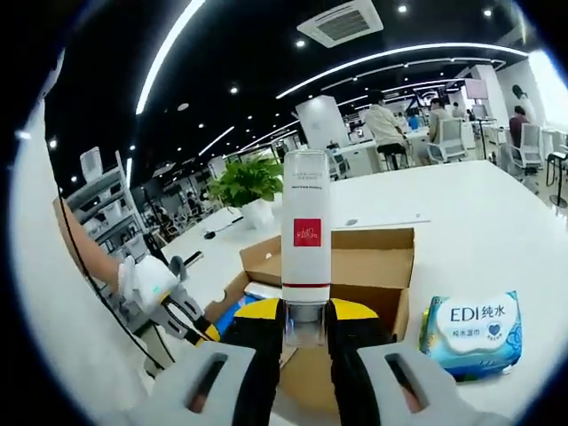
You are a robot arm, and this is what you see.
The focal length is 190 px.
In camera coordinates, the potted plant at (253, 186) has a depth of 0.76m.
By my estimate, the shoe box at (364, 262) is 0.29m from the camera.
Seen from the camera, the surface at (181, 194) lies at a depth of 4.87m.
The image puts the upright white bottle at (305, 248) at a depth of 0.10m.
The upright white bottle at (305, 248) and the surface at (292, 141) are 5.78m apart.
